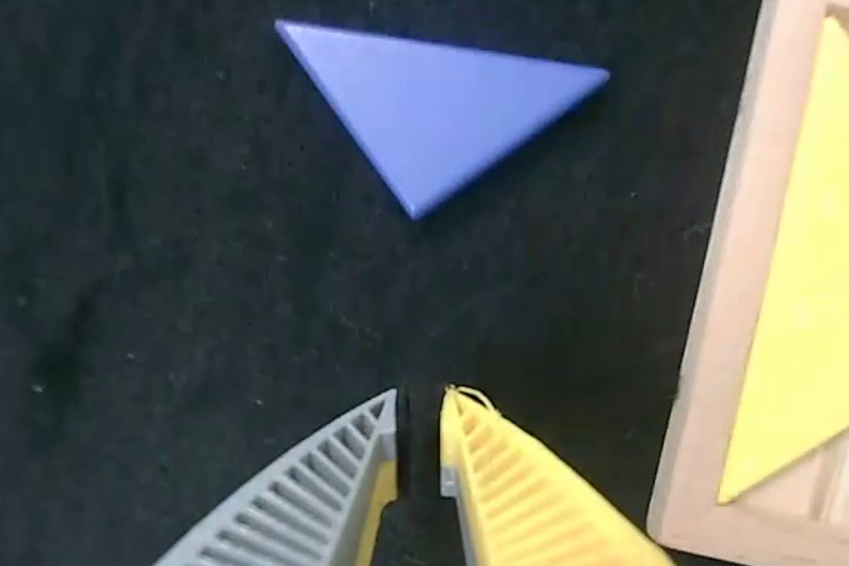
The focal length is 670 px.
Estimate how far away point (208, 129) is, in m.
0.14
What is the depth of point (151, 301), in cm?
14.1
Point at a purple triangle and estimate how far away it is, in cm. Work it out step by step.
Position in the image: (431, 102)
Edges: (416, 217), (442, 45)
Size in pixels = √((442 - 416)² + (217 - 45)²) = 174 px
Actual size ≈ 3.3 cm
Distance = focal length × actual size / size in pixels = 670 × 3.3 / 174 = 12.7 cm
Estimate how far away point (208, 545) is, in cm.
8.9
